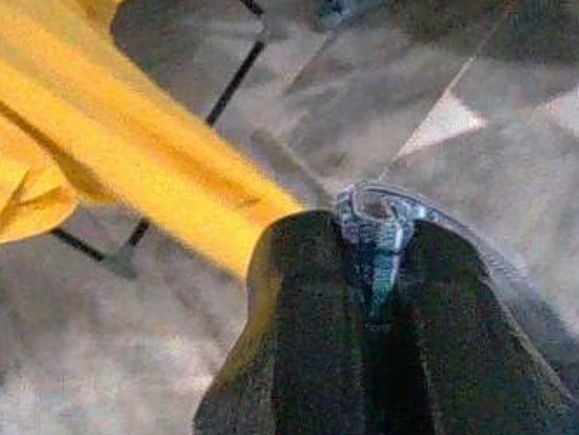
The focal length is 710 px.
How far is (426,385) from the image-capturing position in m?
0.063

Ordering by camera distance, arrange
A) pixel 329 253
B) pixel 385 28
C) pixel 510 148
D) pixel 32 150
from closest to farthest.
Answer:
pixel 329 253 < pixel 32 150 < pixel 510 148 < pixel 385 28

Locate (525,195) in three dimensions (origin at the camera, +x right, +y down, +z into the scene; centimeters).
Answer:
(30.7, -2.8, 90.1)

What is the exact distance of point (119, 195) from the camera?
0.644 m

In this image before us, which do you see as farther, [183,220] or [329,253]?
[183,220]

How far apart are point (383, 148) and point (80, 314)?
1.775 ft

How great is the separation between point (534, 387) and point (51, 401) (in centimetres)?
110.1

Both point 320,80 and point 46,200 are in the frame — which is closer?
point 46,200

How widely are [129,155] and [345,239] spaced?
22.47 inches

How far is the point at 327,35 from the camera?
1193 millimetres

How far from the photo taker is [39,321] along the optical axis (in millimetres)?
1156

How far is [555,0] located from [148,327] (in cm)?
77.6

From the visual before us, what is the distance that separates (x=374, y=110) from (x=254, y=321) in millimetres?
1020

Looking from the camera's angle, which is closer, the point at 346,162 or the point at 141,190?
the point at 141,190

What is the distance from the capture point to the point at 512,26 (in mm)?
1034

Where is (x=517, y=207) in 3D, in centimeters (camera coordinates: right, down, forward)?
(29.5, -1.2, 89.8)

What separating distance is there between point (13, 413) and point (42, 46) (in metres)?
0.683

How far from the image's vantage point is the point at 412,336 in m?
0.069

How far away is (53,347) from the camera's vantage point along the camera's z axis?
3.658 ft

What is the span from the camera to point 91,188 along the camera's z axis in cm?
63.1

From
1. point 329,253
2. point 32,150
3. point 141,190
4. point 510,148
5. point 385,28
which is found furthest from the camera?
point 385,28

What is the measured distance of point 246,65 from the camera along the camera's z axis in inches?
48.40

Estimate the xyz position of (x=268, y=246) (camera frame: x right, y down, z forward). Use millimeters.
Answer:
(-2, 3, 84)
